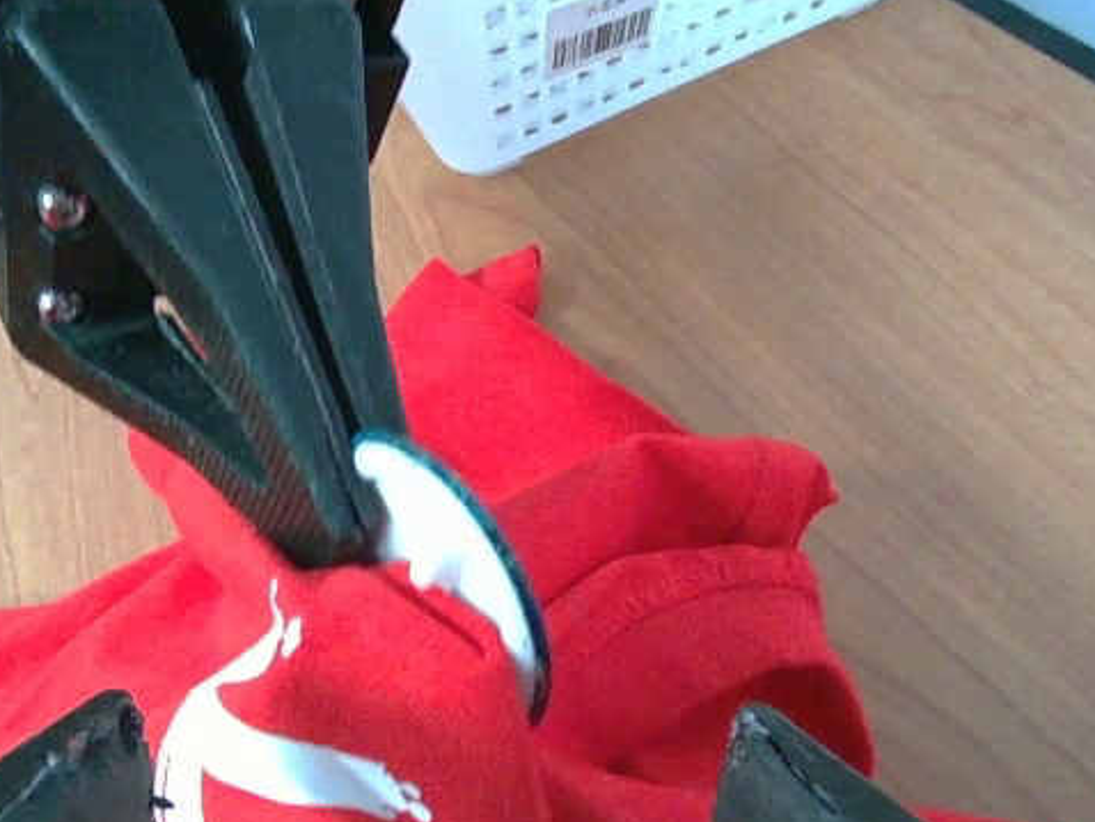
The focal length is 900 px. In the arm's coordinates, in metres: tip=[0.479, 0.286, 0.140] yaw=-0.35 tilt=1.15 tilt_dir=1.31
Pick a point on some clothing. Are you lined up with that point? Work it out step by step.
Clothing: pixel (374, 820)
Spot straight below the gripper: (440, 739)
Offset right in the image: about -0.008 m
Offset up in the image: about -0.006 m
Image right, in the arm's axes = (cos(yaw), sin(yaw)) = (cos(-0.35), sin(-0.35)) = (0.939, -0.343)
Image up, in the arm's axes = (-sin(yaw), cos(yaw)) = (0.343, 0.939)
Move = offset right * image right + offset up * image up = -0.008 * (0.939, -0.343) + (-0.006) * (0.343, 0.939) = (-0.010, -0.003) m
Target = tip + move = (0.479, 0.286) + (-0.010, -0.003) = (0.469, 0.283) m
Distance to move = sqrt((-0.010)^2 + (-0.003)^2) = 0.010 m
Lined up (within 0.02 m)? 0.010 < 0.02, so yes
